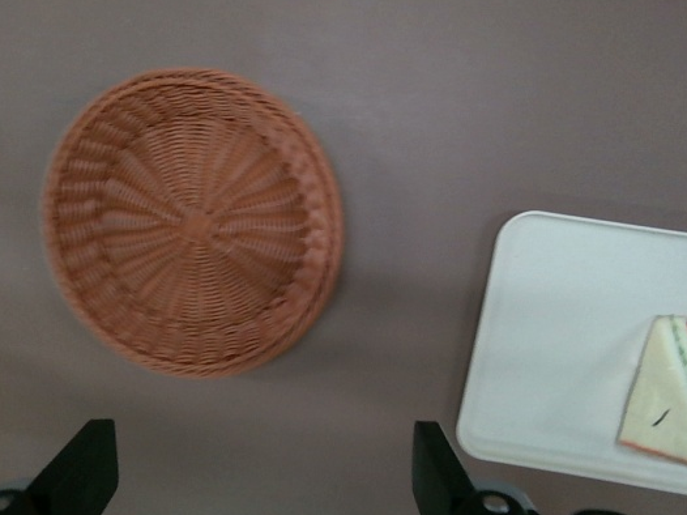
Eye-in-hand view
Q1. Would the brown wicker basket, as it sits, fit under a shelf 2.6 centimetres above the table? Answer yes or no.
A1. no

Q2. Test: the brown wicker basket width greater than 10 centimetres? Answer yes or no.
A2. yes

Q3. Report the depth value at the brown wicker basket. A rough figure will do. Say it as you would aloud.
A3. fifty-two centimetres

